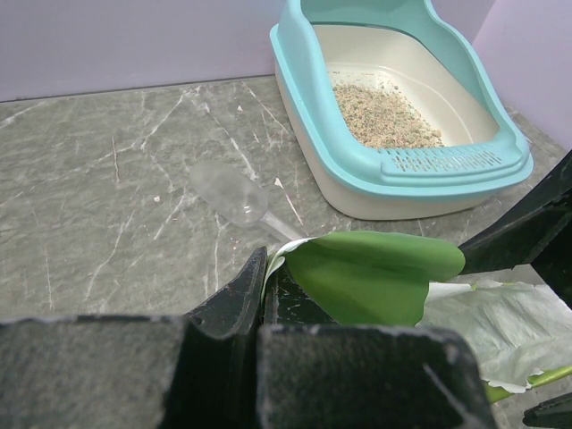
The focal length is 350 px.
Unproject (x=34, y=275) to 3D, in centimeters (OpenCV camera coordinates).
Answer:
(-28.8, 6.8, 39.7)

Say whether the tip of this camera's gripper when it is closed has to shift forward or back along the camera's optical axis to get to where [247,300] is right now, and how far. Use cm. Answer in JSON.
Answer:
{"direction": "back", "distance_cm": 5.8}

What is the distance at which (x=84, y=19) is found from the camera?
0.56 metres

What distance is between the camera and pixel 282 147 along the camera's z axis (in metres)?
0.59

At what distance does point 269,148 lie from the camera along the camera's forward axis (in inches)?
23.03

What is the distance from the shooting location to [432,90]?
679 millimetres

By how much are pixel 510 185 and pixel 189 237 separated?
1.418 ft

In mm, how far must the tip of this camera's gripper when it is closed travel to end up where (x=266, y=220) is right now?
341

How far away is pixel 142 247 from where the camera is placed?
0.44m

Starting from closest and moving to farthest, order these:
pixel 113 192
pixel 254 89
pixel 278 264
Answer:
pixel 278 264, pixel 113 192, pixel 254 89

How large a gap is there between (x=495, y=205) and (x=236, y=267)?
17.07 inches

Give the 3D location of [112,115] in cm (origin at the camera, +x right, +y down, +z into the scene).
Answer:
(-29.3, -17.1, 58.9)

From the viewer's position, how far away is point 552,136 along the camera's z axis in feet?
2.45

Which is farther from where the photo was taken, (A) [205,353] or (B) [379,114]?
(B) [379,114]

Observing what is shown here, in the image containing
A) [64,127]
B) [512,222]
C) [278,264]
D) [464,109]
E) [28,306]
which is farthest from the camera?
[464,109]

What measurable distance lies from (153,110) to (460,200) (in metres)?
0.52

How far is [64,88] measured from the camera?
0.62 meters

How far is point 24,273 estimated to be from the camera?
15.65 inches

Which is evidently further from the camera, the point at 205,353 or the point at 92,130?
the point at 92,130

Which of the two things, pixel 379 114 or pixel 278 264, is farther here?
pixel 379 114

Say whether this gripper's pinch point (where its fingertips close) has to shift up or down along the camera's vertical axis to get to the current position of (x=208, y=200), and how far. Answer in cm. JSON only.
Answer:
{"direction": "up", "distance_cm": 4.1}

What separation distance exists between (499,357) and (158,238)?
0.39 meters

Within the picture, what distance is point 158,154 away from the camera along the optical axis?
0.55 metres

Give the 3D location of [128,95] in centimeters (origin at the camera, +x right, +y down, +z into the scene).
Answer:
(-28.4, -22.0, 62.9)

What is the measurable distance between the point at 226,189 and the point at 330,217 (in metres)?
0.16

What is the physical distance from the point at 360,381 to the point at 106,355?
23 mm

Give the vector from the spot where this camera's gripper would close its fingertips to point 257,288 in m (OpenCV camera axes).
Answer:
(-0.002, 0.003, -0.049)
